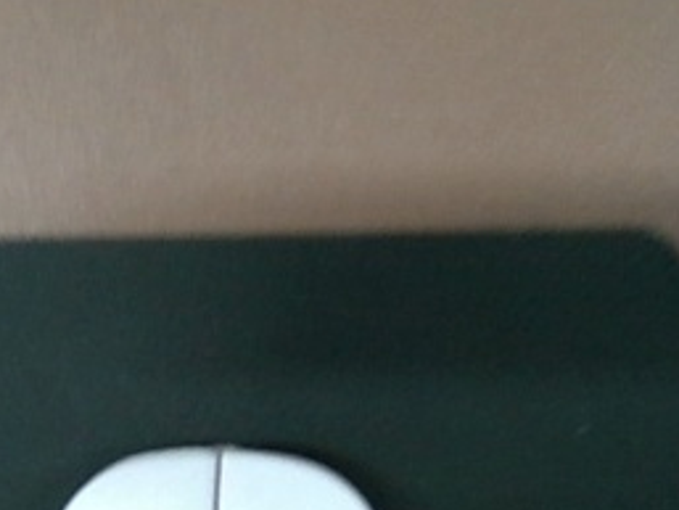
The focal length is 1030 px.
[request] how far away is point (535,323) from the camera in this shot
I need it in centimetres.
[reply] 17.0 cm.
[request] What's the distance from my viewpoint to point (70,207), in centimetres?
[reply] 16.8 cm.
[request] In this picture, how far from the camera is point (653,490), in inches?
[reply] 6.7 in.
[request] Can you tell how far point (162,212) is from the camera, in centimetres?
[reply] 16.8 cm.
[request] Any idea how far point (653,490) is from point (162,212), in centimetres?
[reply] 9.4 cm.
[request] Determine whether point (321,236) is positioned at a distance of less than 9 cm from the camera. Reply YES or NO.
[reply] NO.
